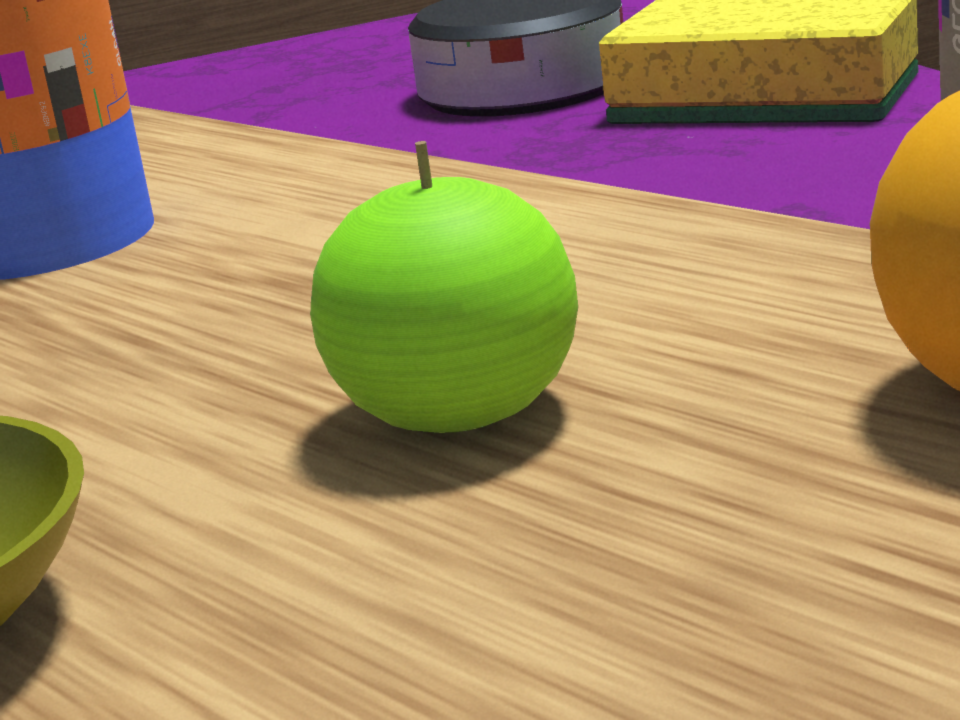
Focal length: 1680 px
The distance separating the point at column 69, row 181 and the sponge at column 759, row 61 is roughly 9.3 inches.
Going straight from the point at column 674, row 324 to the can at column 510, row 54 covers 9.1 inches.
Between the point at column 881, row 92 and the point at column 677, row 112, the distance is 2.8 inches.
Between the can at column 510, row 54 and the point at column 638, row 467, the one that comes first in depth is the point at column 638, row 467.
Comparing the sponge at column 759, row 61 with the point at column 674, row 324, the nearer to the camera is the point at column 674, row 324.
